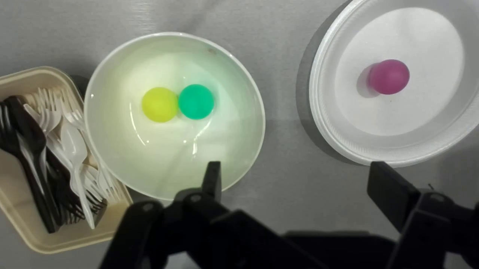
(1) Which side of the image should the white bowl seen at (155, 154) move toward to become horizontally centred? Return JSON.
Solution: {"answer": "right"}
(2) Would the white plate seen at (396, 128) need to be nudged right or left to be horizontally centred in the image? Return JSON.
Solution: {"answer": "left"}
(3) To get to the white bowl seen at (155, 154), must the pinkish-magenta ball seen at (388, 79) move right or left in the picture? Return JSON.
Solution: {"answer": "left"}
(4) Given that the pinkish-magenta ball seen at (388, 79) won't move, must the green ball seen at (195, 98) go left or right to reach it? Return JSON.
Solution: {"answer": "right"}
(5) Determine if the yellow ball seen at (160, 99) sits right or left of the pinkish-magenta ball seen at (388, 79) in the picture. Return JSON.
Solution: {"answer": "left"}
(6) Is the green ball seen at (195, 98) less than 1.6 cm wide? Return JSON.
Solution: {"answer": false}
